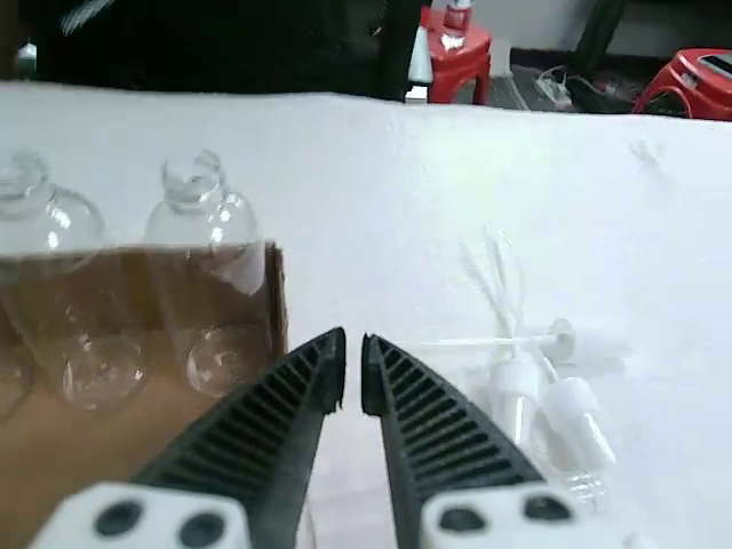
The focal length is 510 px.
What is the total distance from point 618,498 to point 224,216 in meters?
0.204

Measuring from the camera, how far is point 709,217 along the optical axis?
14.71 inches

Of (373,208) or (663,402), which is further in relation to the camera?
(373,208)

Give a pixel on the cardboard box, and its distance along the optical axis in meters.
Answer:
(273,300), 0.235 meters

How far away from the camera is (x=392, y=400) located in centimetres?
10.6

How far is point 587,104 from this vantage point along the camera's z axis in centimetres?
166.9

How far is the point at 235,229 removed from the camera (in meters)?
0.186

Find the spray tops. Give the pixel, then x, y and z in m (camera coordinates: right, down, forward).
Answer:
(563,404), at (0.089, 0.062, 0.246)

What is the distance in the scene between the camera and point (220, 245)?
0.611ft

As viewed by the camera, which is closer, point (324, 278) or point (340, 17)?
point (324, 278)

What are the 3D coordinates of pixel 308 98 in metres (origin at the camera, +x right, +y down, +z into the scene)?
(-0.057, -0.148, 0.435)

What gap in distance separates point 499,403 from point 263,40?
1.483 feet

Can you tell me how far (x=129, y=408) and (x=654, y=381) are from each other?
262mm

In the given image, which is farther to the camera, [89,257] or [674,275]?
[674,275]

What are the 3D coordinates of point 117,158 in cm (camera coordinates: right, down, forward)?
(-18.2, -8.2, 36.4)

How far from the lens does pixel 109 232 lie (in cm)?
31.6

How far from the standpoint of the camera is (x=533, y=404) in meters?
0.246

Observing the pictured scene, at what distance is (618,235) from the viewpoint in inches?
13.78

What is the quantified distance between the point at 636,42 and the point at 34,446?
1.928 meters
